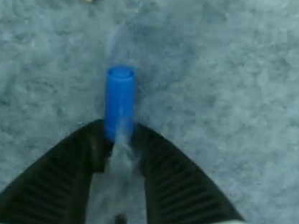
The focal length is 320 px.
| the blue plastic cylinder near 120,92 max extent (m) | 0.022 |
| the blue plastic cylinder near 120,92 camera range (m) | 0.108 |
